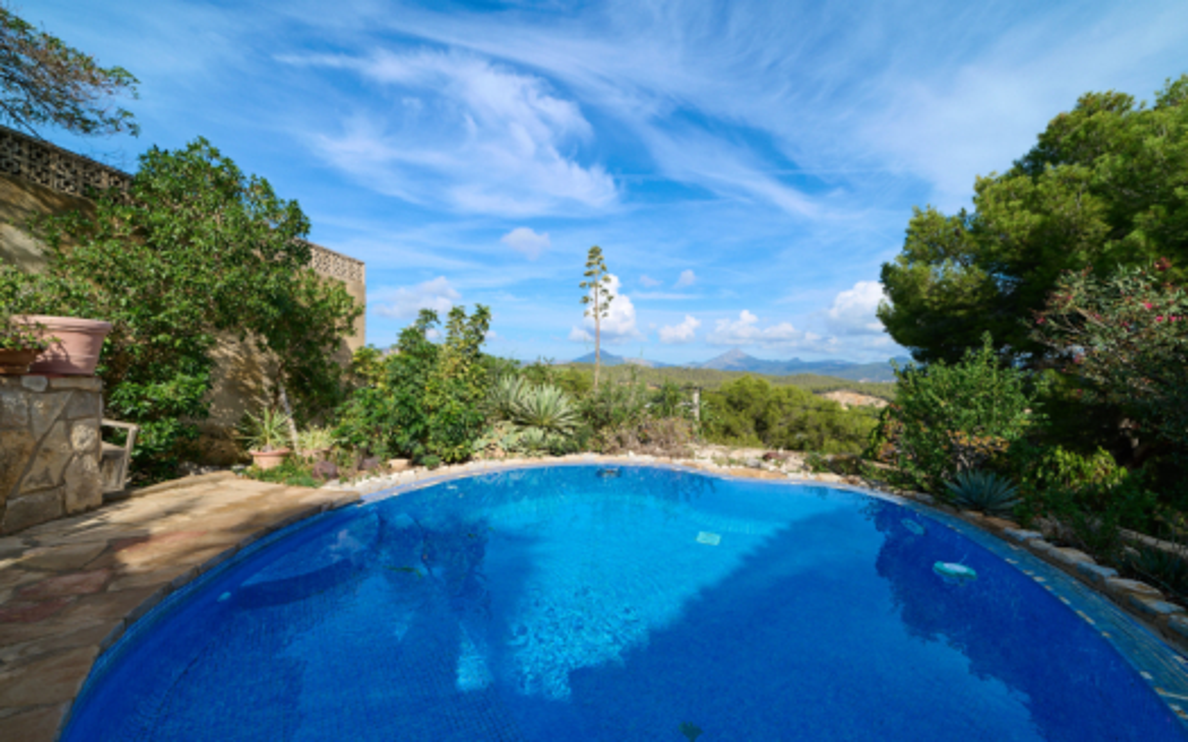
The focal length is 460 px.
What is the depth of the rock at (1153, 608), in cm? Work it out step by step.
Opposite edges: (1128, 600), (1184, 613)
Physical size: about 40.5 cm
Apparent size = sqrt((1184 - 1128)^2 + (613 - 600)^2) = 57 px
Distance from the camera = focal length * physical size / apparent size = 460 * 40.5 / 57 = 326.8 cm
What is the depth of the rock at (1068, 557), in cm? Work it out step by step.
Opposite edges: (1048, 554), (1093, 558)
Physical size: about 39.5 cm
Apparent size = sqrt((1093 - 1048)^2 + (558 - 554)^2) = 45 px
Distance from the camera = focal length * physical size / apparent size = 460 * 39.5 / 45 = 403.8 cm
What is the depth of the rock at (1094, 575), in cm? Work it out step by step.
Opposite edges: (1077, 563), (1117, 575)
Physical size: about 34.6 cm
Apparent size = sqrt((1117 - 1077)^2 + (575 - 563)^2) = 42 px
Distance from the camera = focal length * physical size / apparent size = 460 * 34.6 / 42 = 379.0 cm
